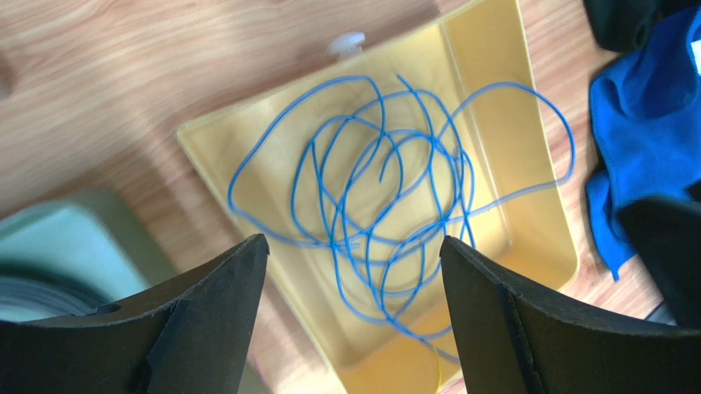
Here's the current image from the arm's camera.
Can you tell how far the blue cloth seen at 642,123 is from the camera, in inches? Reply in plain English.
As far as I can tell, the blue cloth seen at 642,123 is 12.1 inches from the camera.
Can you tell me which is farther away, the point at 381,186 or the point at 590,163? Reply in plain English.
Seen from the camera, of the point at 381,186 and the point at 590,163 the further one is the point at 590,163.
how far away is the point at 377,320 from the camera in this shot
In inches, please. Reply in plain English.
As far as I can tell, the point at 377,320 is 10.1 inches from the camera.
